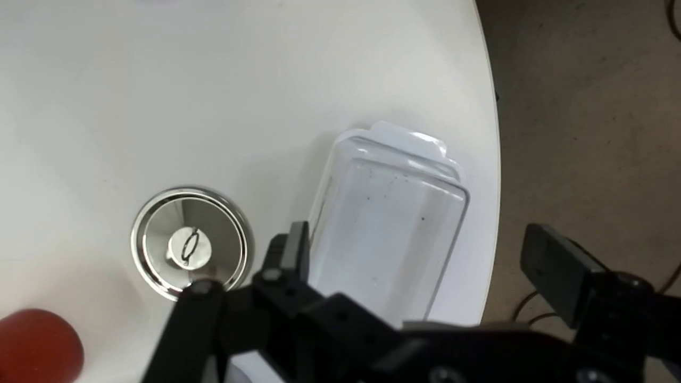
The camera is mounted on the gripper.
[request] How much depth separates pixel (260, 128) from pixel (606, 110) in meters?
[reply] 0.728 metres
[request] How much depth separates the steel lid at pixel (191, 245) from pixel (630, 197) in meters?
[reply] 0.754 metres
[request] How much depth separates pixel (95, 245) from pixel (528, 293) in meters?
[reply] 0.816 metres
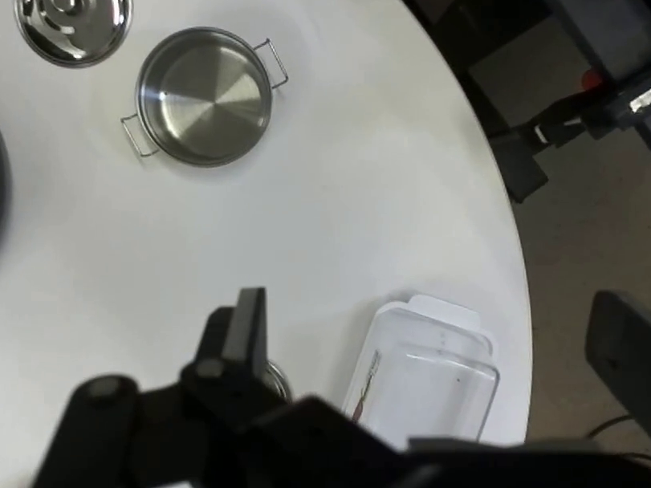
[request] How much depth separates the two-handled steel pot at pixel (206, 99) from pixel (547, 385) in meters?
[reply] 0.847 metres
